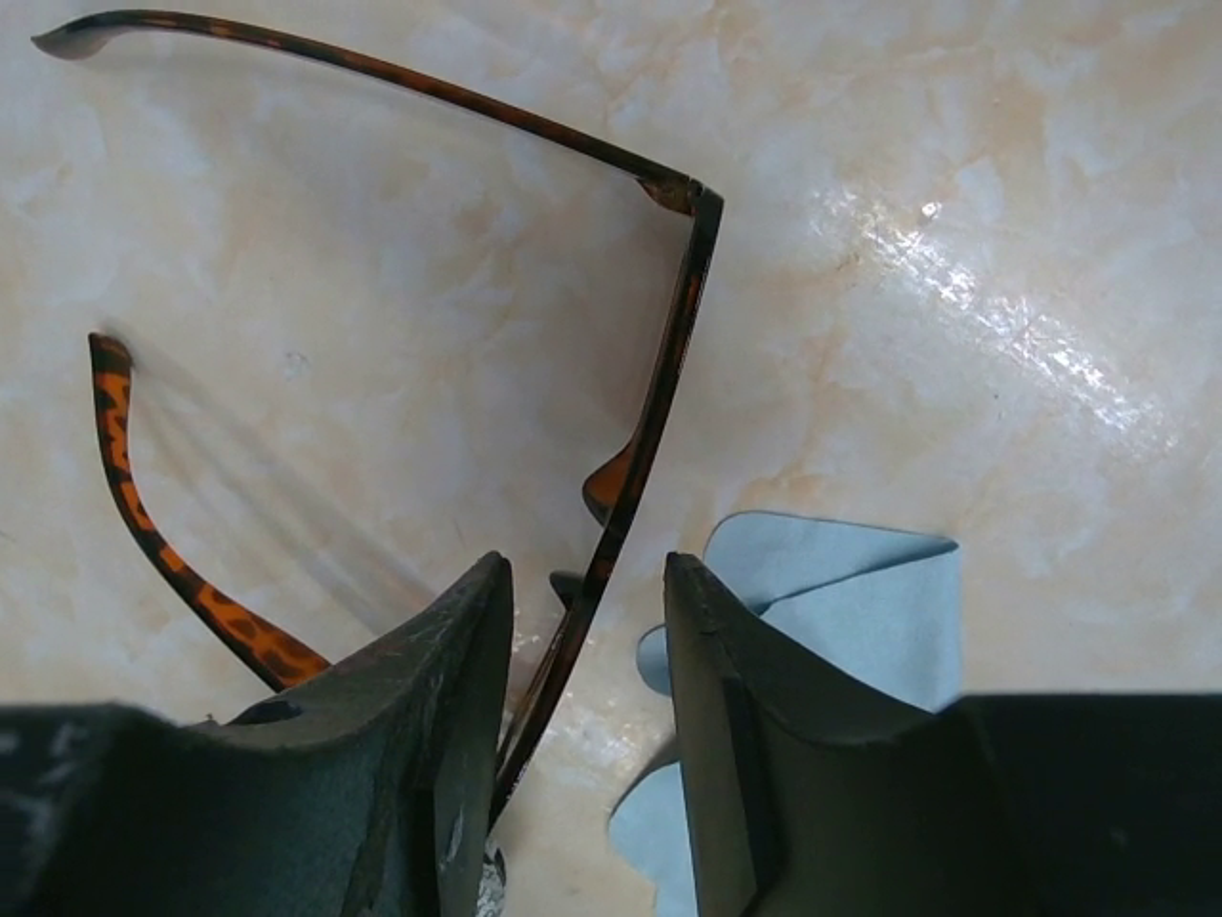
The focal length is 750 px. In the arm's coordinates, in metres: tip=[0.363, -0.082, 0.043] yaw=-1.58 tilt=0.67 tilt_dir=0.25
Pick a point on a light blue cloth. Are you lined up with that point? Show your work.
Light blue cloth: pixel (867, 597)
Where the gripper would land if lowered straight down: (618, 522)
Offset right in the picture ≈ 0.057 m
Offset up in the picture ≈ -0.013 m
Picture right, in the arm's axes = (cos(yaw), sin(yaw)) = (cos(-1.58), sin(-1.58)) = (-0.009, -1.000)
Picture up, in the arm's axes = (-sin(yaw), cos(yaw)) = (1.000, -0.009)
Move = offset right * picture right + offset up * picture up = 0.057 * (-0.009, -1.000) + (-0.013) * (1.000, -0.009) = (-0.014, -0.057) m
New position = tip + move = (0.363, -0.082) + (-0.014, -0.057) = (0.349, -0.139) m
Length of the move = sqrt((-0.014)^2 + (-0.057)^2) = 0.059 m
Lined up (within 0.02 m)? 0.059 >= 0.02, so no
